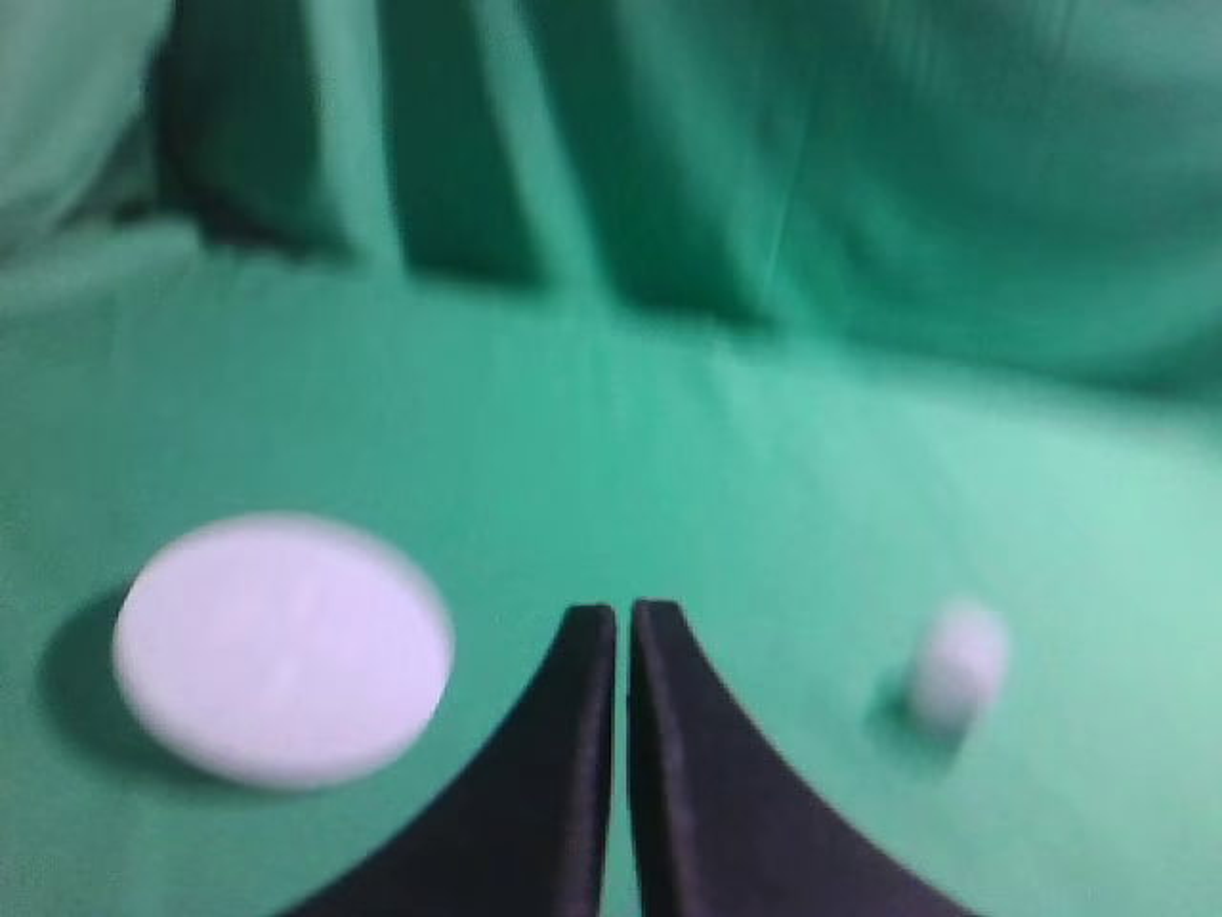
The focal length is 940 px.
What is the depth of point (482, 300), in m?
0.658
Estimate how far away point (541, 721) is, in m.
0.087
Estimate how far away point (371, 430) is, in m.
0.481
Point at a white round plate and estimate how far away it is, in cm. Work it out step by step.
Position in the image: (287, 644)
Endpoints: (127, 598), (438, 702)
Size in pixels = sqrt((438 - 127)^2 + (702 - 598)^2) = 328 px
Actual size ≈ 11.4 cm
Distance from the camera = focal length * actual size / size in pixels = 940 * 11.4 / 328 = 32.7 cm
